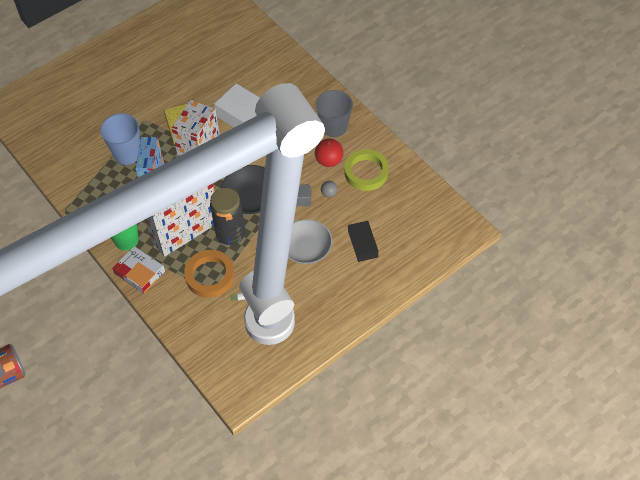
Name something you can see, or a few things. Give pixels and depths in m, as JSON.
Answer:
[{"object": "box", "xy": [138, 269], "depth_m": 2.202}]

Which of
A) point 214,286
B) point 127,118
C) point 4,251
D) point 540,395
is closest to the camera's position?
point 4,251

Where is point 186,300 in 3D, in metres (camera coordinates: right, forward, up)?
(-0.296, 2.190, -0.134)

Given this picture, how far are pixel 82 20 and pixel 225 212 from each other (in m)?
1.97

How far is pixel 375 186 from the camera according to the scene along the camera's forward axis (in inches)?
91.80

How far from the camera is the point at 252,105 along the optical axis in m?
2.42

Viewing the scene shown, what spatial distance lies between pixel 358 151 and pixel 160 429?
1.10m

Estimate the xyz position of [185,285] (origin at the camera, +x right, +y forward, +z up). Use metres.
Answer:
(-0.301, 2.210, -0.102)

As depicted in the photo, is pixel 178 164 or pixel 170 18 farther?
pixel 170 18

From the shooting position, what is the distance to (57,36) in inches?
148.12

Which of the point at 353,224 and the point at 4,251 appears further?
the point at 353,224

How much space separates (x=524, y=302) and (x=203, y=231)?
4.150 ft

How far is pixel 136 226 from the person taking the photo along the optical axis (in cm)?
221.6

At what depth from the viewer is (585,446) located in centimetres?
287.3

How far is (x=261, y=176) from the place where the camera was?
7.697 ft

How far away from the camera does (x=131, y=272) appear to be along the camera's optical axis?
7.213ft

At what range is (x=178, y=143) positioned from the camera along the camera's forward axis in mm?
2281

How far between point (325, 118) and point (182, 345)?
642 millimetres
